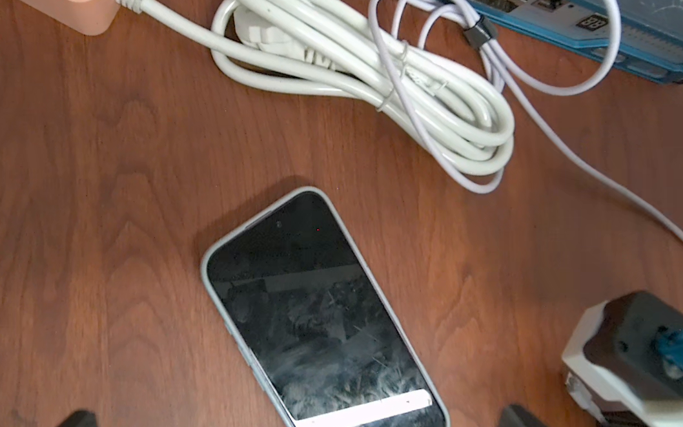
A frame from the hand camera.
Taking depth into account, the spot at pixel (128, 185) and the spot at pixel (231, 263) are 2.4 in apart.
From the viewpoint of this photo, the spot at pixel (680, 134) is 13.2 in away.
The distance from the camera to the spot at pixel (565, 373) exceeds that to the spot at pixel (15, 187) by 4.2 in.
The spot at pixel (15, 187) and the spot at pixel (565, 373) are 12.5 in apart.
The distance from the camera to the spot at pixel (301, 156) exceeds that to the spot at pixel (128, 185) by 1.3 in.
